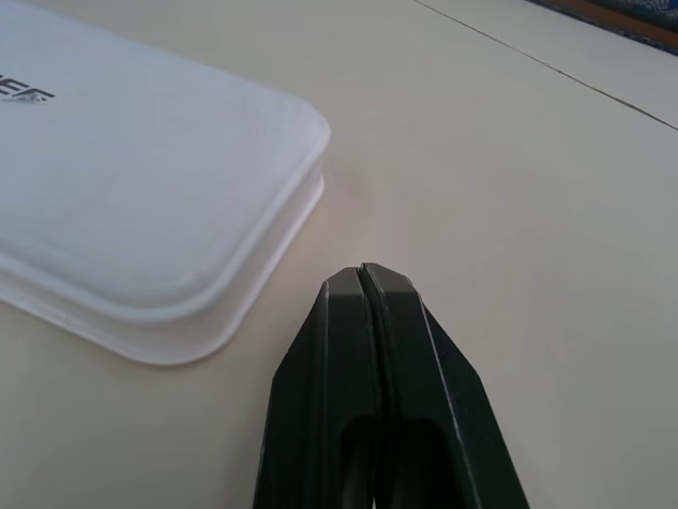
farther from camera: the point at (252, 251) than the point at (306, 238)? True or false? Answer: False.
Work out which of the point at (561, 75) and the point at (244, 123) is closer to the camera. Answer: point at (244, 123)
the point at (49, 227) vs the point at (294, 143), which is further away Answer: point at (294, 143)
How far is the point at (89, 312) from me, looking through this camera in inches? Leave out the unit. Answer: 3.4
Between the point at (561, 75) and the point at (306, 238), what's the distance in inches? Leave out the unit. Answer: 7.9
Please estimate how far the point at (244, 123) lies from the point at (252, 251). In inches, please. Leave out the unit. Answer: 1.7
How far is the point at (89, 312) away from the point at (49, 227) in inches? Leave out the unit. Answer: 0.8
